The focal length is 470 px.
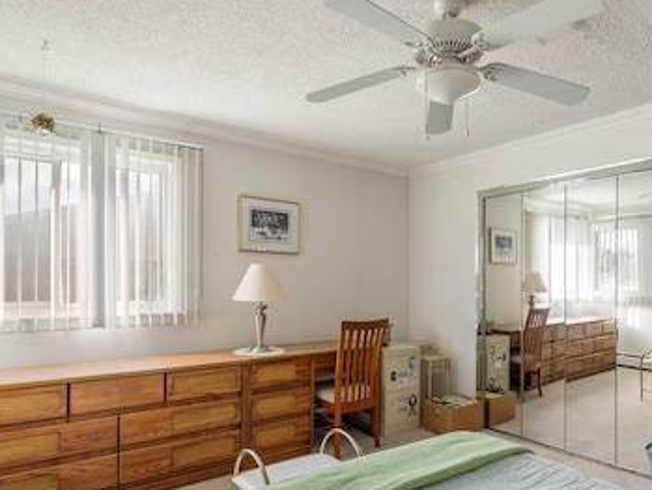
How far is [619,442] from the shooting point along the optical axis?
3.00 m

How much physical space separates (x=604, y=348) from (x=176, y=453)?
2.98 m

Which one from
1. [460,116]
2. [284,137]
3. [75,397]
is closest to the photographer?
[75,397]

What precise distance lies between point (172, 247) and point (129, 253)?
290 millimetres

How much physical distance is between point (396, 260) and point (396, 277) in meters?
0.17

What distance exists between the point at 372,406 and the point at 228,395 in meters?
1.11

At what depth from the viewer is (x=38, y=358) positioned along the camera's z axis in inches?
126

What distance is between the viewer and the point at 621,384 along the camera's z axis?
3006 mm

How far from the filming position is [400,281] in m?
4.88

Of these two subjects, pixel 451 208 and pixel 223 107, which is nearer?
pixel 223 107

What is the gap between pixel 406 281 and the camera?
492cm

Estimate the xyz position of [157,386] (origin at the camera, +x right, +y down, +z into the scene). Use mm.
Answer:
(-996, 871, 2985)

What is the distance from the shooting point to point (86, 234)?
10.7 ft

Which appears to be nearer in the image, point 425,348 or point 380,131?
point 380,131

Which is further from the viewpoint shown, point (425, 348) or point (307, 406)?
point (425, 348)

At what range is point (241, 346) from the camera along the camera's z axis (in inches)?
153

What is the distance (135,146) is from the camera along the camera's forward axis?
351 cm

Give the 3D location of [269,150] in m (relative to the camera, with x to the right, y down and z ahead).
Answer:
(-0.43, -0.77, 4.14)

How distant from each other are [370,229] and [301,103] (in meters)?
1.76

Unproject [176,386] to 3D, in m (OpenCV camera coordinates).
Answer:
(-0.90, 0.89, 3.04)

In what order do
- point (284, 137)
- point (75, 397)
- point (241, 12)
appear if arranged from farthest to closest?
point (284, 137)
point (75, 397)
point (241, 12)

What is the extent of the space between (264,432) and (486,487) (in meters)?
2.03

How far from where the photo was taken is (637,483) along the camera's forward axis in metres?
2.70
